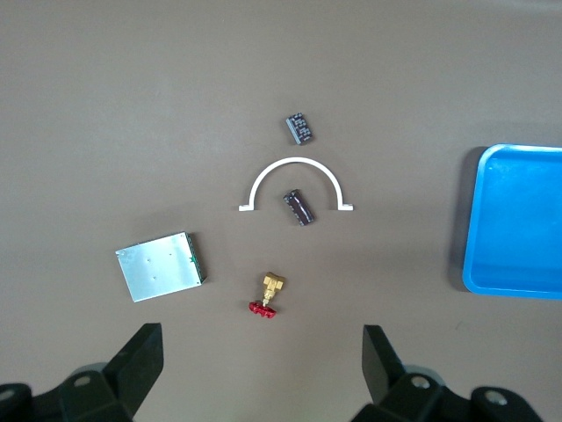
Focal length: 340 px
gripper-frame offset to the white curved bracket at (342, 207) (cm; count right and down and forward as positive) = [+11.2, -3.8, +43.1]
